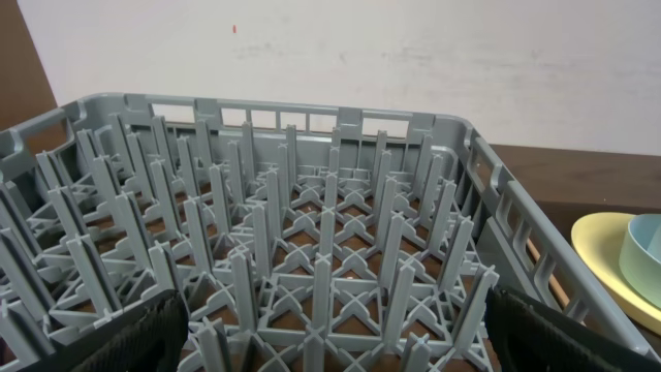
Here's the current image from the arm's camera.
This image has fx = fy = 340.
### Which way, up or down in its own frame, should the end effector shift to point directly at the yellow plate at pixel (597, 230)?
It's down.

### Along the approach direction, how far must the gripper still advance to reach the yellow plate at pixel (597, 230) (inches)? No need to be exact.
10 inches more.

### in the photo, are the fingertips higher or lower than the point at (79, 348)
In the photo, the fingertips appear higher than the point at (79, 348).

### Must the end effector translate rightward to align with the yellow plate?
Yes

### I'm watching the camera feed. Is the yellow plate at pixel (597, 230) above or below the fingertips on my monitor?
In the shot, the yellow plate at pixel (597, 230) is above the fingertips.

